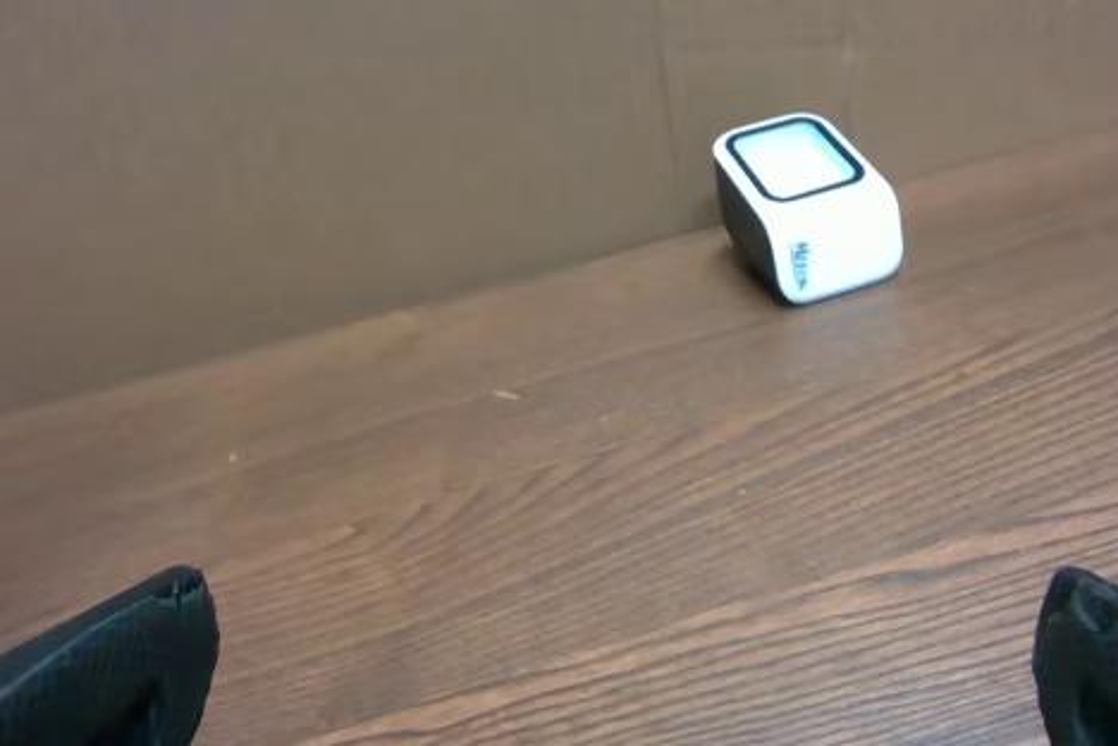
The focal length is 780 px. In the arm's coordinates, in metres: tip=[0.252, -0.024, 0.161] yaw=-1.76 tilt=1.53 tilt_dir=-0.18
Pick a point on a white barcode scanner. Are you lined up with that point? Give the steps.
White barcode scanner: at (806, 199)
Going straight down, the gripper lands: below the image
Offset right in the image ≈ 0.105 m
Offset up in the image ≈ 0.405 m
Image right, in the arm's axes = (cos(yaw), sin(yaw)) = (cos(-1.76), sin(-1.76)) = (-0.188, -0.982)
Image up, in the arm's axes = (-sin(yaw), cos(yaw)) = (0.982, -0.188)
Move = offset right × image right + offset up × image up = 0.105 × (-0.188, -0.982) + 0.405 × (0.982, -0.188) = (0.378, -0.179) m
Goal = tip + move = (0.252, -0.024) + (0.378, -0.179) = (0.630, -0.203) m
Length of the move = √(0.378² + (-0.179)²) = 0.418 m
Lined up (within 0.02 m)? 0.418 ≥ 0.02, so no
